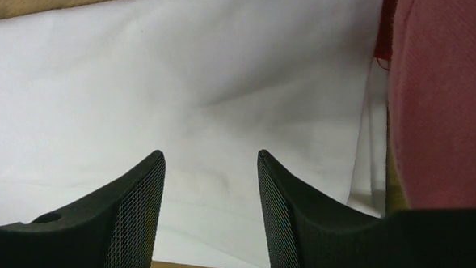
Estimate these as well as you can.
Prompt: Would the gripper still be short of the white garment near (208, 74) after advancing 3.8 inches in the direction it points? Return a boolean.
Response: false

